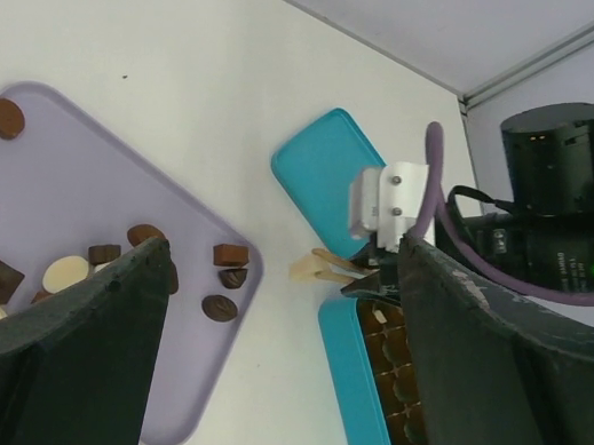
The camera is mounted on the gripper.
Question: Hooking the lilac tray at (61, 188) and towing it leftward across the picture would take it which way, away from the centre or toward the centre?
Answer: away from the centre

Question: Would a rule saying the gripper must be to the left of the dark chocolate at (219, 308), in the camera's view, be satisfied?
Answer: no

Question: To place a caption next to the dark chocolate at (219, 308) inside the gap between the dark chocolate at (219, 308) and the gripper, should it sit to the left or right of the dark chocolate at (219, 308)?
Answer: right

